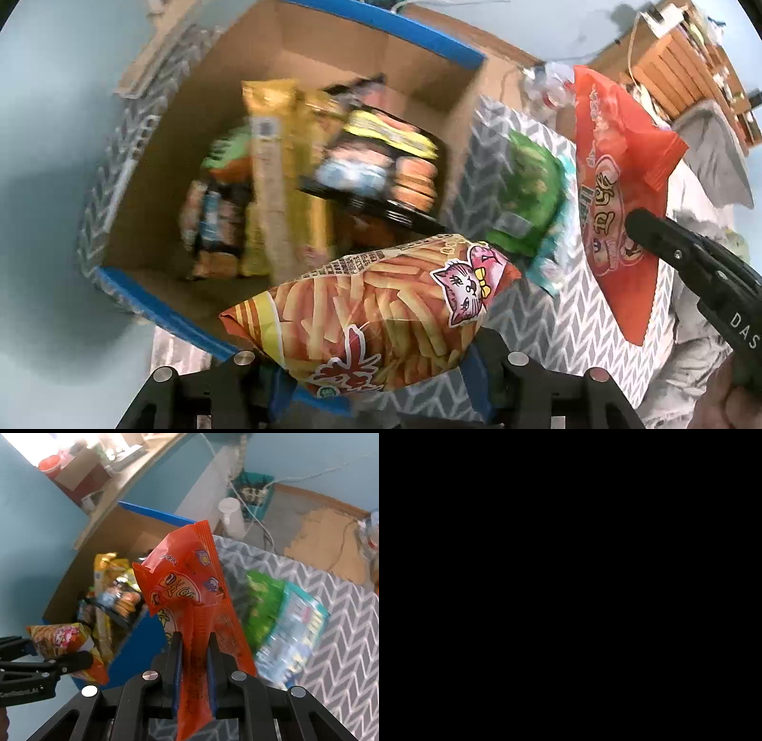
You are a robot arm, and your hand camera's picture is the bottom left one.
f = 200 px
Judging from the image, how far is the orange-red packet located at (x=188, y=600) from the light blue bag located at (x=299, y=628)?
18 centimeters.

What's the as-the-crow-flies distance from the green bag located at (x=264, y=606) to point (x=261, y=566)?
11 centimeters.

Is the green bag located at (x=264, y=606) out past 10 centimeters from the camera?
Yes.

Which is nearer in depth, the light blue bag located at (x=299, y=628) or the orange-red packet located at (x=188, y=600)?
The orange-red packet.

